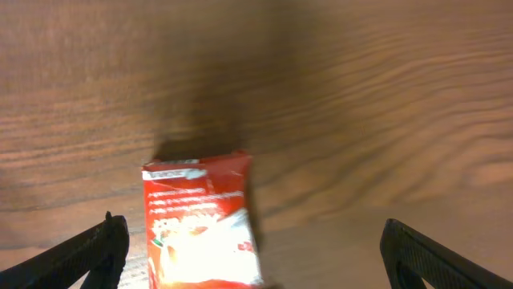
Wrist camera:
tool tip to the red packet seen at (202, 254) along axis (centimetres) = 4
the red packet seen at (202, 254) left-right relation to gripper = left
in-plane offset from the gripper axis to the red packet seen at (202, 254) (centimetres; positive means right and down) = -3, 5
